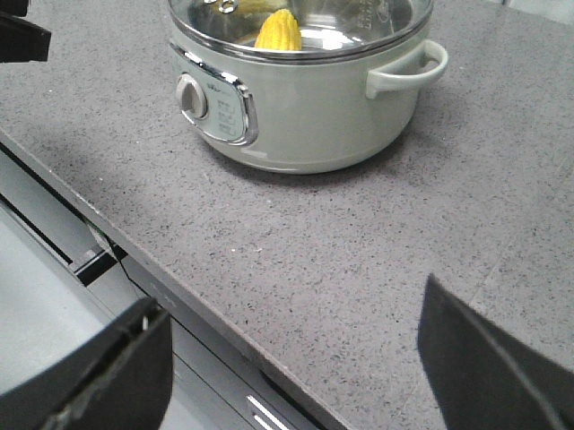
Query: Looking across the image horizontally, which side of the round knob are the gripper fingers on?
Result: right
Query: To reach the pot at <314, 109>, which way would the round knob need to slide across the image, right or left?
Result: right
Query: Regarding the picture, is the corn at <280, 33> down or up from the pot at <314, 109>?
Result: up
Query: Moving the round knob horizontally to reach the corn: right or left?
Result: right
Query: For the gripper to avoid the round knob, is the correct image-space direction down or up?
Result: down
